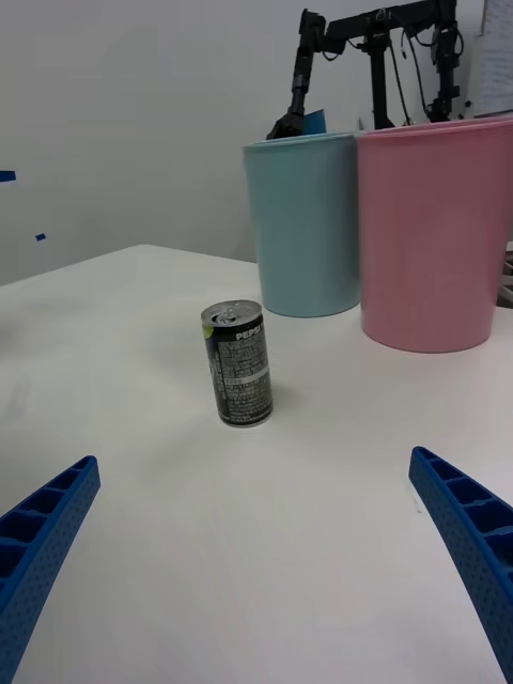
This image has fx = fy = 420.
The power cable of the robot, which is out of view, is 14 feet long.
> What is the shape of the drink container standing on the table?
A cylinder
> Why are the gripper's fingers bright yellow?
The gripper's fingers are blue, not yellow.
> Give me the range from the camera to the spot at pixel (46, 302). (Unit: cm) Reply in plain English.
The distance from the camera to the spot at pixel (46, 302) is 76.0 cm.
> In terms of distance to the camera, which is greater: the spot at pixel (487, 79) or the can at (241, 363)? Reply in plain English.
From the camera's viewpoint, the farther of the spot at pixel (487, 79) and the can at (241, 363) is the spot at pixel (487, 79).
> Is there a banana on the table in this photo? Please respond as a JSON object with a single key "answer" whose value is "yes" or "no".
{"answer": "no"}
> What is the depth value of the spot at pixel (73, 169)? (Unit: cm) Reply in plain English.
The estimated depth of the spot at pixel (73, 169) from the camera is 143.1 cm.
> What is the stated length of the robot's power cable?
14 feet
